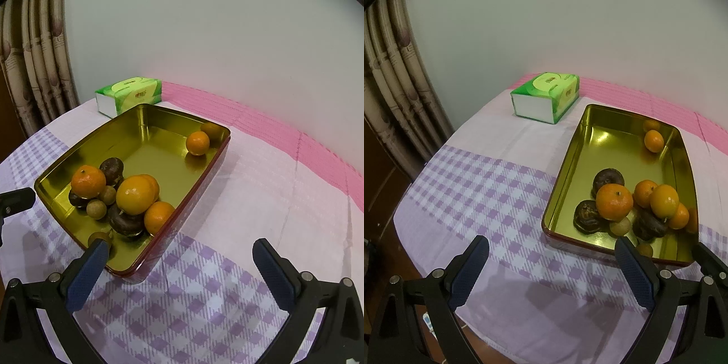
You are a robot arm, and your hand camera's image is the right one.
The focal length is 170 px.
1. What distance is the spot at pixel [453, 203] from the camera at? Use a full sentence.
In camera coordinates, the spot at pixel [453, 203] has a depth of 23.5 cm.
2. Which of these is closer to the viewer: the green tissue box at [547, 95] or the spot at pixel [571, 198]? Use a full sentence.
When the green tissue box at [547, 95] and the spot at pixel [571, 198] are compared by distance to the camera, the closer is the spot at pixel [571, 198].
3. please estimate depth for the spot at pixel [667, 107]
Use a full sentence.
The depth of the spot at pixel [667, 107] is 35.0 cm.
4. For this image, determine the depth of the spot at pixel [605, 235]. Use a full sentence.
Measured from the camera, the spot at pixel [605, 235] is 18.8 cm away.
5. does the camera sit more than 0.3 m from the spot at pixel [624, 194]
No.
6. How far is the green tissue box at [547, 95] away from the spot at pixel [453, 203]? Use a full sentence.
The segment joining the green tissue box at [547, 95] and the spot at pixel [453, 203] has a length of 23.8 cm.
